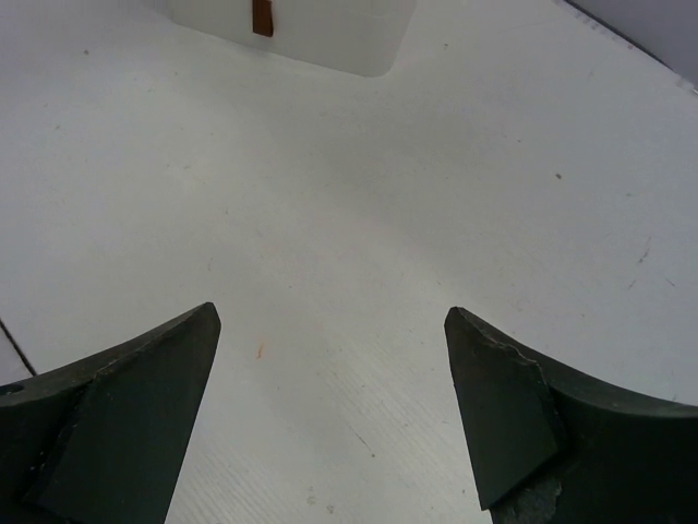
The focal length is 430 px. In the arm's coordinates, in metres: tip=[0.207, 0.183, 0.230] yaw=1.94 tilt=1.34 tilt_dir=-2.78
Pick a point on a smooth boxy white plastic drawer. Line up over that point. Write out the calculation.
Smooth boxy white plastic drawer: at (345, 35)
Spot straight below the gripper: (327, 405)
Error right in the image ≈ 0.007 m
Error up in the image ≈ 0.356 m
Image right, in the arm's axes = (cos(yaw), sin(yaw)) = (cos(1.94), sin(1.94)) = (-0.361, 0.933)
Image up, in the arm's axes = (-sin(yaw), cos(yaw)) = (-0.933, -0.361)
Move = error right · image right + error up · image up = 0.007 · (-0.361, 0.933) + 0.356 · (-0.933, -0.361) = (-0.335, -0.122) m
New position = tip + move = (0.207, 0.183) + (-0.335, -0.122) = (-0.128, 0.061) m
Length of the move = √((-0.335)² + (-0.122)²) = 0.357 m
Lined up before moving (within 0.02 m)? 0.357 ≥ 0.02, so no
